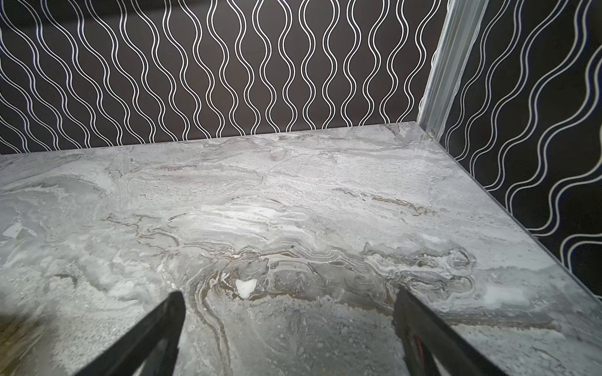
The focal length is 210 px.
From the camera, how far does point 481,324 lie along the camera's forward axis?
0.164 metres

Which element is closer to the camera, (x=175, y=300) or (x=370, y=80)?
(x=175, y=300)

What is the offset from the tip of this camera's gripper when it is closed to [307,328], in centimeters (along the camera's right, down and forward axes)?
(1.5, 6.2, 7.9)

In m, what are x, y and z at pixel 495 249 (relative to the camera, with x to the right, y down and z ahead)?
(0.202, 0.062, 0.207)

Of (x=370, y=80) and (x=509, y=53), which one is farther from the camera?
(x=370, y=80)

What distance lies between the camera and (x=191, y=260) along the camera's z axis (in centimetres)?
23.2

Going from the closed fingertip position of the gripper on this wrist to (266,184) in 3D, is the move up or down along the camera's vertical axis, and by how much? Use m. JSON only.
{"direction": "up", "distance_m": 0.049}

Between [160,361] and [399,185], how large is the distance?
0.964ft

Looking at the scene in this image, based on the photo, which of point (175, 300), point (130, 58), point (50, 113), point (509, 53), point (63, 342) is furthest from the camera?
point (50, 113)

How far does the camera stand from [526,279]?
0.605 ft

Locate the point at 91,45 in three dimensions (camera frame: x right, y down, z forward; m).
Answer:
(-0.378, -0.246, 0.398)

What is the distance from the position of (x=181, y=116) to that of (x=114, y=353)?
48.5 cm

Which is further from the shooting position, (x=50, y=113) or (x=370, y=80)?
(x=50, y=113)

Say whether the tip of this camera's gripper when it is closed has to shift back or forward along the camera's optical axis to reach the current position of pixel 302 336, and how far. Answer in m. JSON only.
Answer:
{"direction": "forward", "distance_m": 0.075}

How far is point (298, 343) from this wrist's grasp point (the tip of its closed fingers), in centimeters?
10.0

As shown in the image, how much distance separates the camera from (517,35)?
10.77 inches

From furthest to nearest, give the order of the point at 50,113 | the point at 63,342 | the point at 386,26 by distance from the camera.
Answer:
the point at 50,113, the point at 386,26, the point at 63,342

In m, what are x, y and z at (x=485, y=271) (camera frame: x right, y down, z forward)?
(0.179, 0.076, 0.193)

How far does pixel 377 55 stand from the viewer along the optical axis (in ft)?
1.277

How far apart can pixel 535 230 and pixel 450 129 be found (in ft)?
0.708

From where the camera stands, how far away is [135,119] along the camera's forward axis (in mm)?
475

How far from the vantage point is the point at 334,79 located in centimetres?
41.5

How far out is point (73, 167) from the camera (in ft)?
1.347

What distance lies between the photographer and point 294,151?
379mm

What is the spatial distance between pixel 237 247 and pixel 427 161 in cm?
29.8

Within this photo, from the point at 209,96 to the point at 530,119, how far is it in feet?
1.681

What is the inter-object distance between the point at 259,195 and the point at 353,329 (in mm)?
187
